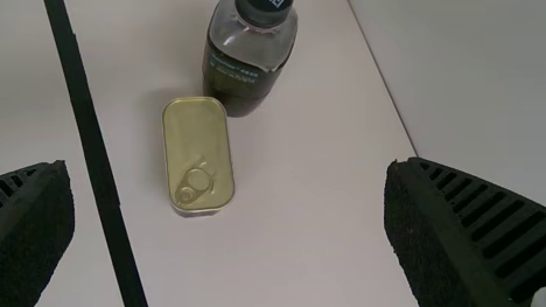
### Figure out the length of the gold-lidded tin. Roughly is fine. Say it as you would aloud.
Ten centimetres

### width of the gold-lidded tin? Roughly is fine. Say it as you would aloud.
Five centimetres

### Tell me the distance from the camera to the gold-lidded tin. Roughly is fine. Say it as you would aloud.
Forty centimetres

